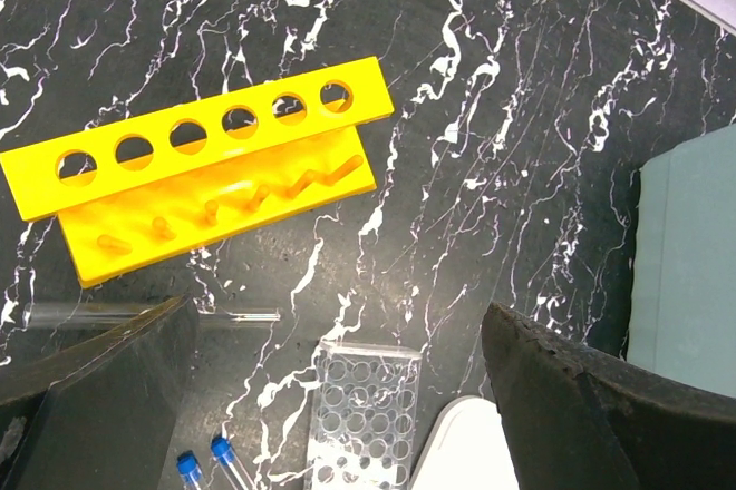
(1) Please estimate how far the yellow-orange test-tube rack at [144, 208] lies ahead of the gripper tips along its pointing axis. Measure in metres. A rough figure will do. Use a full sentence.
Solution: In the pointing direction, the distance still to close between the jaws and the yellow-orange test-tube rack at [144, 208] is 0.16 m.
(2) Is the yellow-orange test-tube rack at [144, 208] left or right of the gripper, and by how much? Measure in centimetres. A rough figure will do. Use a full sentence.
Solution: The left/right gap between the gripper fingers and the yellow-orange test-tube rack at [144, 208] measures 14 cm to the left.
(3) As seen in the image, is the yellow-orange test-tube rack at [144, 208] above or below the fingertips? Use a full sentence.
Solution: The yellow-orange test-tube rack at [144, 208] appears above the fingertips in the image.
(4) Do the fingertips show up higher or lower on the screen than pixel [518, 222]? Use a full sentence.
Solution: The fingertips are lower in the 2D image.
